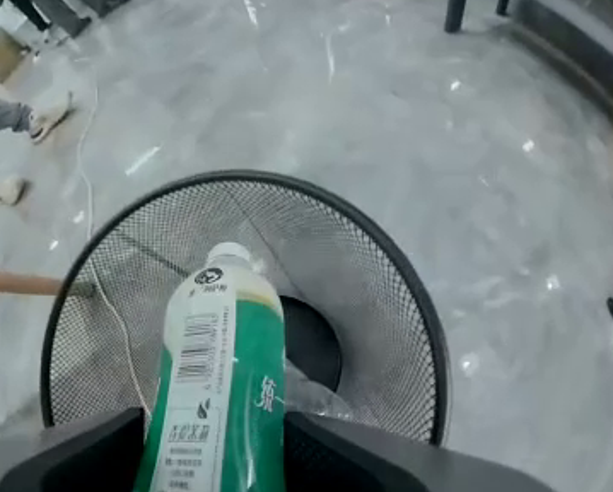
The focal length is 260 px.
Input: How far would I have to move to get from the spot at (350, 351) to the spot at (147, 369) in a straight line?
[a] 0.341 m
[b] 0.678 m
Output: [a] 0.341 m
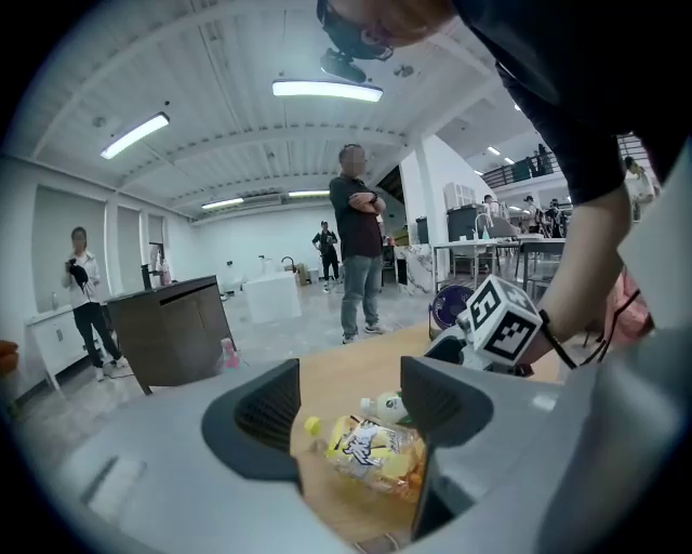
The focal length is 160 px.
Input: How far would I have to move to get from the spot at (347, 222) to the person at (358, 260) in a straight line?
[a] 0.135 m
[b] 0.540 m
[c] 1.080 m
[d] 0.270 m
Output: [d] 0.270 m
